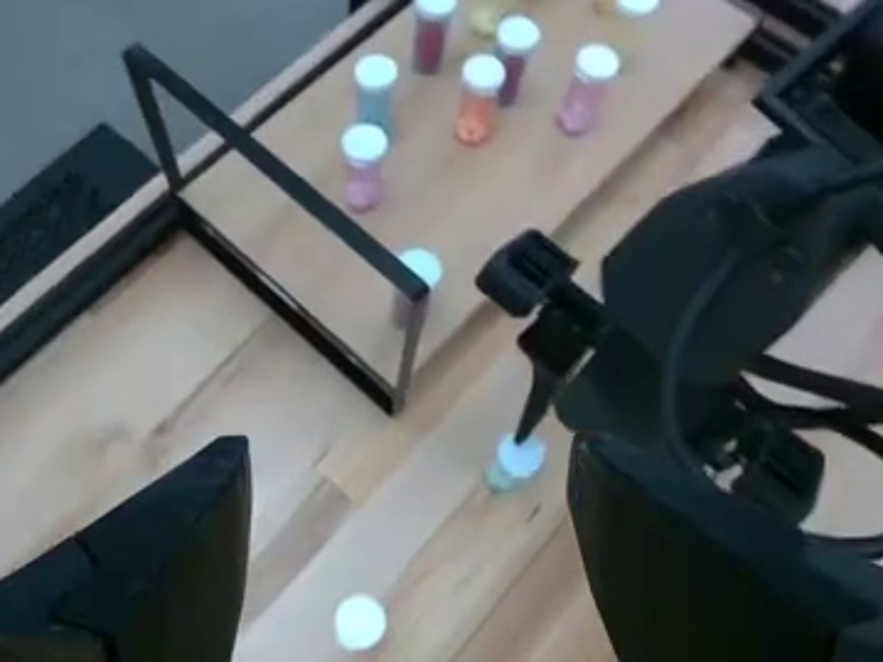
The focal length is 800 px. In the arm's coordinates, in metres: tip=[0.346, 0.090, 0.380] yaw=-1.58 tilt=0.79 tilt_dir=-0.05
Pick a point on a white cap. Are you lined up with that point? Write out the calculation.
White cap: at (360, 611)
Spot straight below the gripper: (331, 653)
Offset right in the image ≈ 0.013 m
Offset up in the image ≈ 0.017 m
Image right, in the arm's axes = (cos(yaw), sin(yaw)) = (cos(-1.58), sin(-1.58)) = (-0.009, -1.000)
Image up, in the arm's axes = (-sin(yaw), cos(yaw)) = (1.000, -0.009)
Move = offset right · image right + offset up · image up = 0.013 · (-0.009, -1.000) + 0.017 · (1.000, -0.009) = (0.017, -0.013) m
Target = tip + move = (0.346, 0.090) + (0.017, -0.013) = (0.363, 0.077) m
Distance to move = √(0.017² + (-0.013)²) = 0.021 m
Lined up (within 0.02 m)? 0.021 ≥ 0.02, so no
